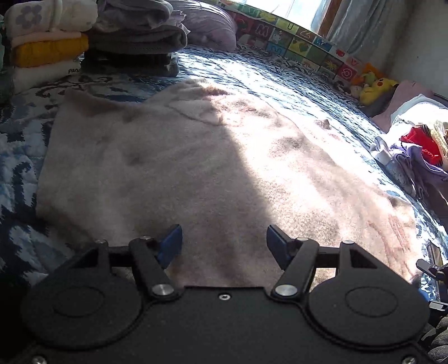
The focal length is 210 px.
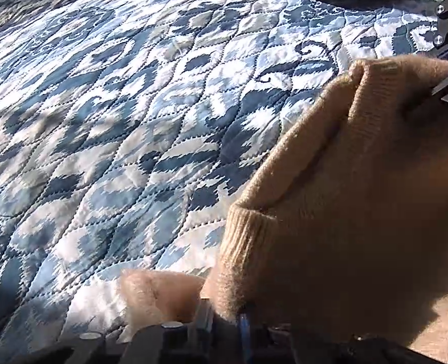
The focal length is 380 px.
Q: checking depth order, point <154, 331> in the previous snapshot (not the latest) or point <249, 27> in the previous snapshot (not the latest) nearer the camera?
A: Point <154, 331> in the previous snapshot (not the latest).
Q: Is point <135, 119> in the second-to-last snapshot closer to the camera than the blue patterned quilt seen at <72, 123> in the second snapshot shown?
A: Yes.
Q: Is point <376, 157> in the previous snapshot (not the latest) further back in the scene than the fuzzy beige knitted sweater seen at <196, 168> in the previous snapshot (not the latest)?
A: Yes.
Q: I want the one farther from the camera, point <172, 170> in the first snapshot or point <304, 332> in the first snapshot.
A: Point <172, 170> in the first snapshot.
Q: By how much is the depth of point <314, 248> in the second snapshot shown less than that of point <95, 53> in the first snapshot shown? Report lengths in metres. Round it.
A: 0.17 metres.
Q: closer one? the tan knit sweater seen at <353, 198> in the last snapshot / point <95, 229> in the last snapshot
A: The tan knit sweater seen at <353, 198> in the last snapshot.
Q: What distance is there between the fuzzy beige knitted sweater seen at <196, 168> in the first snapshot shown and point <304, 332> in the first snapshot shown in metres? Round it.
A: About 0.20 metres.
